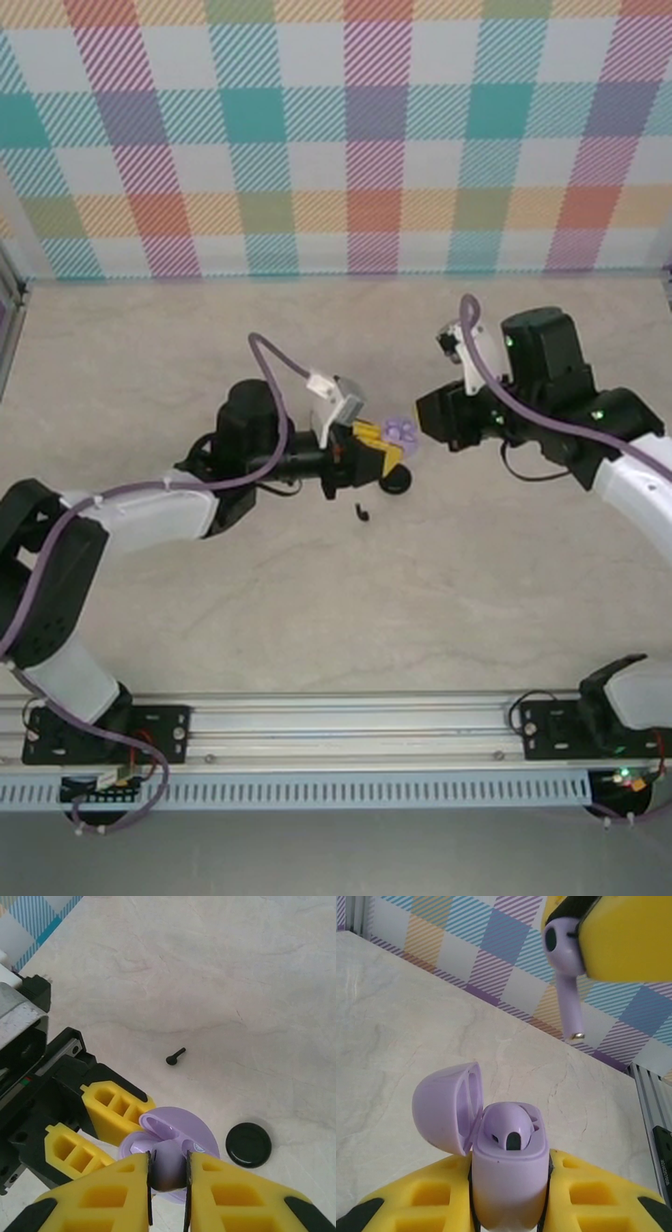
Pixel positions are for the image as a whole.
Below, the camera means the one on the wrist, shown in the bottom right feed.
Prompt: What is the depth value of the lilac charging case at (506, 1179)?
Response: 6.2 cm

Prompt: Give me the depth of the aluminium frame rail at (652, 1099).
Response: 55.6 cm

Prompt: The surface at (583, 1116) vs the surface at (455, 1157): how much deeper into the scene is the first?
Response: 34.6 cm

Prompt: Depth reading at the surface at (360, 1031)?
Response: 38.1 cm

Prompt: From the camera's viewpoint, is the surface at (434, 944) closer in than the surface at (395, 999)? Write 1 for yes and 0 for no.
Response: 0

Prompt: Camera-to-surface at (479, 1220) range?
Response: 7.0 cm

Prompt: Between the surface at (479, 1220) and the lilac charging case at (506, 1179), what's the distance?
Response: 1.7 cm

